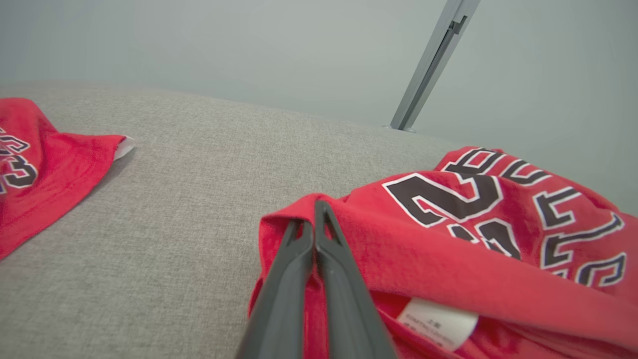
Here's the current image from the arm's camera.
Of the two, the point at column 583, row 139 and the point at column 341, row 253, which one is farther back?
point at column 583, row 139
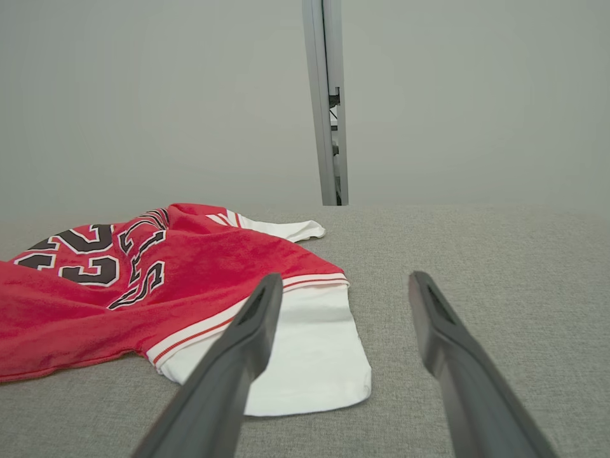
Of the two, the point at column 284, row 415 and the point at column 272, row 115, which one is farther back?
point at column 272, row 115
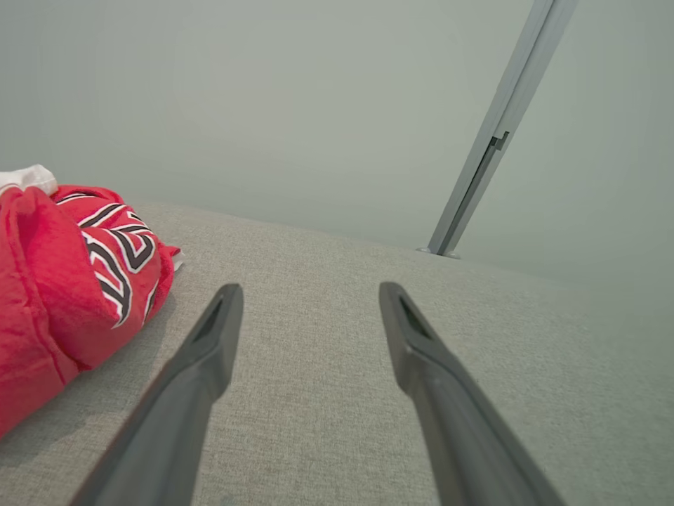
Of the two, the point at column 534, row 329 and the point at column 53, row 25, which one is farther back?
point at column 53, row 25
